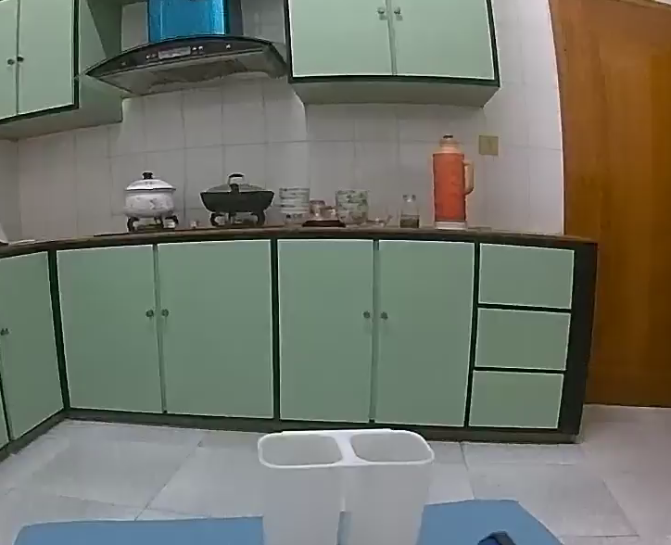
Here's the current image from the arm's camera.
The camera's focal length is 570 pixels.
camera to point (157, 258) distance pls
About 84.6 in from the camera.
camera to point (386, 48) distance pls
About 82.0 in from the camera.
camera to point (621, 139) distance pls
About 97.4 in from the camera.
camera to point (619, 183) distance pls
About 98.4 in from the camera.
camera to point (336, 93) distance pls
About 92.8 in from the camera.
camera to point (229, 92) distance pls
About 103.0 in from the camera.
